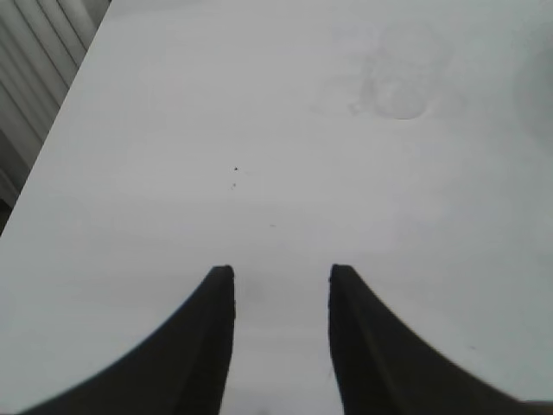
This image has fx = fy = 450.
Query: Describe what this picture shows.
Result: Two dark gripper fingers point over a mostly bare, pale, slightly shiny surface with a few small dark specks and a faint, glassy-looking shape near the top right.
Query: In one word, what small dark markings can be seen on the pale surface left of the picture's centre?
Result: Specks
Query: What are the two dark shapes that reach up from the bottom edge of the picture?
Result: They look like the two fingers of the camera's own gripper.
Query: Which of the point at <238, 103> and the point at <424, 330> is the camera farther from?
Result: point at <238, 103>
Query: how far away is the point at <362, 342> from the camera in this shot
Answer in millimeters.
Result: 86
